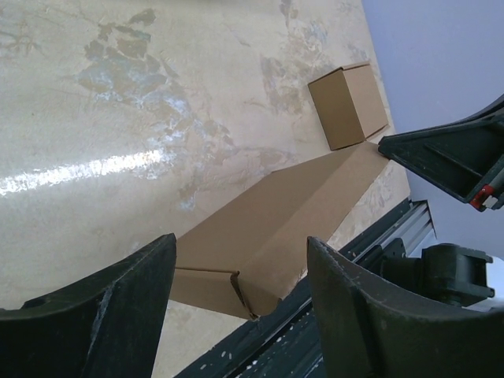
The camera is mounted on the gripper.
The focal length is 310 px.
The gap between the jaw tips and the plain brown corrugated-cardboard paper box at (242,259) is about 0.04 m.
